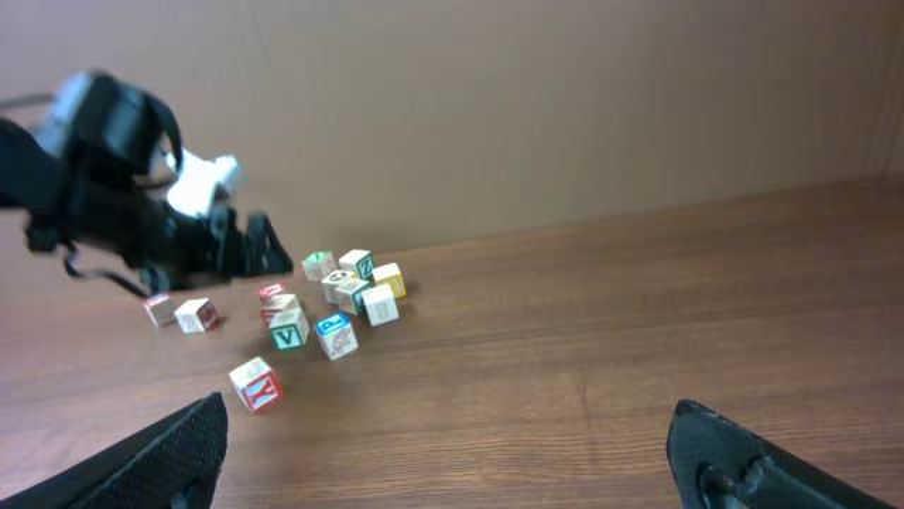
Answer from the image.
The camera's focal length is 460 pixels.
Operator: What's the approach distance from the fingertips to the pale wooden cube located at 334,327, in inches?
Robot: Roughly 11.6 in.
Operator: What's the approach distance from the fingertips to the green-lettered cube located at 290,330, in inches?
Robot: Roughly 12.3 in.
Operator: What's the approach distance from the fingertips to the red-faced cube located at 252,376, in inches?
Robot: Roughly 9.1 in.
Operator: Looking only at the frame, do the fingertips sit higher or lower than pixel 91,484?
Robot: In the frame, the fingertips appear higher than pixel 91,484.
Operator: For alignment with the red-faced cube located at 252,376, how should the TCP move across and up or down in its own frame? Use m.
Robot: The sideways and vertical offset from the gripper's axis to the red-faced cube located at 252,376 is 0.165 m to the left and 0.182 m down.
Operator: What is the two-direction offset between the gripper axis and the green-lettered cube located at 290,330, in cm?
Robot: Shift 16.0 cm to the left and 18.9 cm down.
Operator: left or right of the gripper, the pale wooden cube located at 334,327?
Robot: Left, as far as I can tell.
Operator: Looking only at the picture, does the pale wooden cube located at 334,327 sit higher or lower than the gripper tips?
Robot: The pale wooden cube located at 334,327 is higher in the picture.
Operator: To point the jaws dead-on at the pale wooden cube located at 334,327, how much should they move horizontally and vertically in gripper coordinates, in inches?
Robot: Aligning the claw with the pale wooden cube located at 334,327 in gripper coordinates takes 4.3 in to the left and 6.8 in down.
